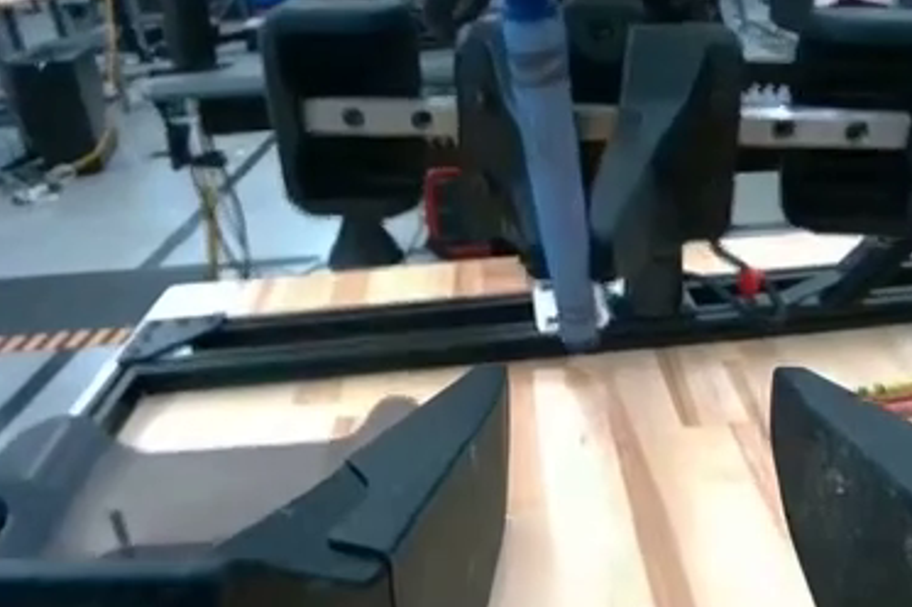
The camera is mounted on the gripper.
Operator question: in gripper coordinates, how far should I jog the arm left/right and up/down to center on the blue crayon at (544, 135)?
15 millimetres left / 31 millimetres up.
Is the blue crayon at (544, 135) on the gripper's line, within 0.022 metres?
No.
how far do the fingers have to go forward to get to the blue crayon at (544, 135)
Approximately 28 millimetres.
